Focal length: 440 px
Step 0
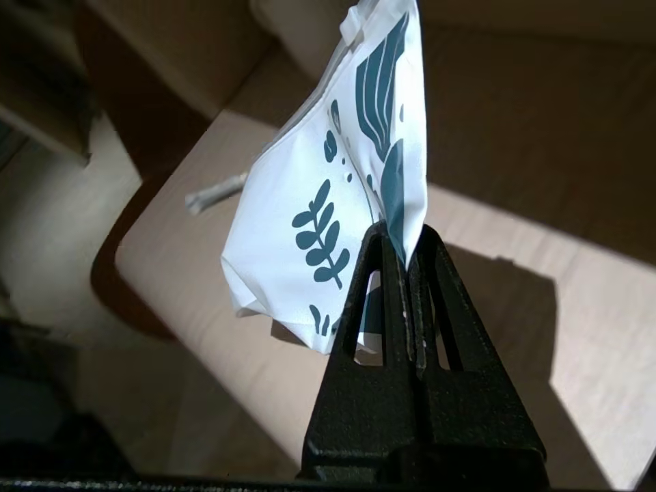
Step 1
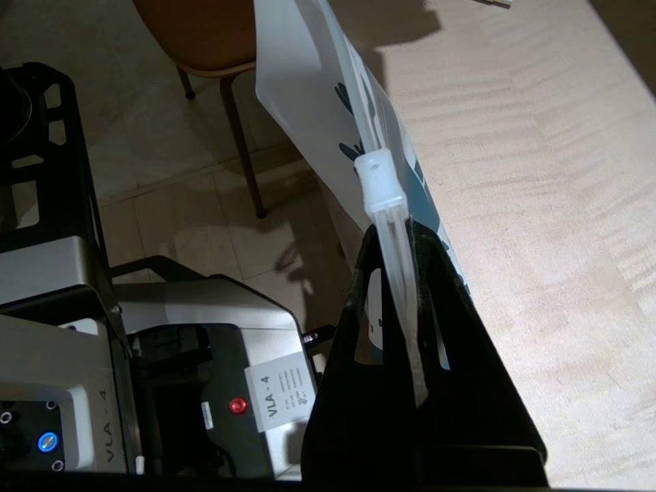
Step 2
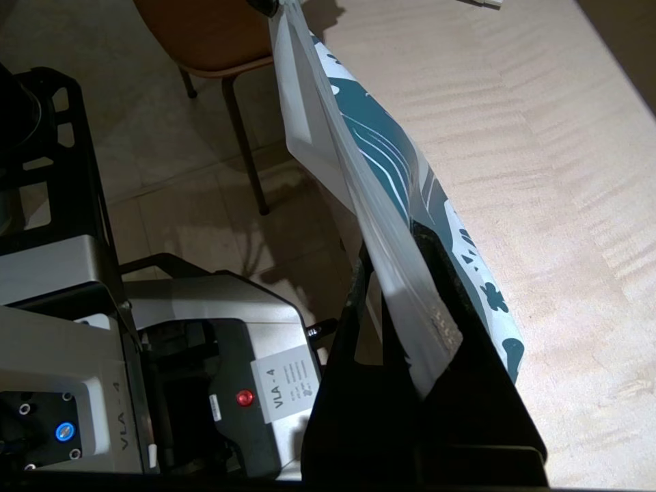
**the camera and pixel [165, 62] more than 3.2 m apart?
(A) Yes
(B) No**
(B) No

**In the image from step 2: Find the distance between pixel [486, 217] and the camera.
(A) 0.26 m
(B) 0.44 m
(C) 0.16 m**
(A) 0.26 m

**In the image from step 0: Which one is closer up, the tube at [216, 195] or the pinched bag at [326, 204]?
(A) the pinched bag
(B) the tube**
(A) the pinched bag

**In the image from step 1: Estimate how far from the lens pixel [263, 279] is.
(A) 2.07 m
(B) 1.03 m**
(B) 1.03 m

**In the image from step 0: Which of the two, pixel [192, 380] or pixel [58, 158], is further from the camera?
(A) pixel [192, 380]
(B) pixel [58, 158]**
(B) pixel [58, 158]

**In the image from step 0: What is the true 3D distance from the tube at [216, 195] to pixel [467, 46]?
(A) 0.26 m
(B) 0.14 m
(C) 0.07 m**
(A) 0.26 m

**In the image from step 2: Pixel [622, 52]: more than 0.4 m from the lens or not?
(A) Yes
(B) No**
(B) No

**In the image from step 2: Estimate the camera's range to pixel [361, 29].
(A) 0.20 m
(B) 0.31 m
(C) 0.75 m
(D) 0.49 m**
(B) 0.31 m

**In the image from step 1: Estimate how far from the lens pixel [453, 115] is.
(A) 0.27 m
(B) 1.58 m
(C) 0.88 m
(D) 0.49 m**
(A) 0.27 m

